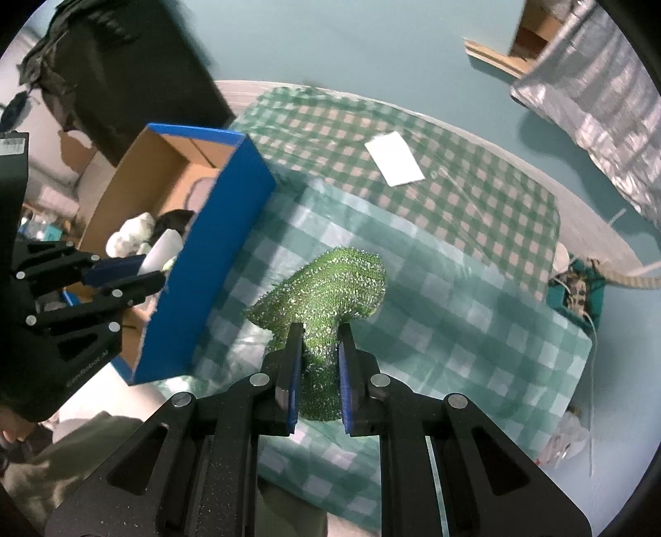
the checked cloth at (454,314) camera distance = 0.27 m
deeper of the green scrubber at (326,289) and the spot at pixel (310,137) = the spot at pixel (310,137)
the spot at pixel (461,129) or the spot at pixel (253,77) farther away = the spot at pixel (253,77)
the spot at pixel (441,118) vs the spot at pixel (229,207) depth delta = 0.36 m
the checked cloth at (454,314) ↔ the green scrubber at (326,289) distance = 0.23 m
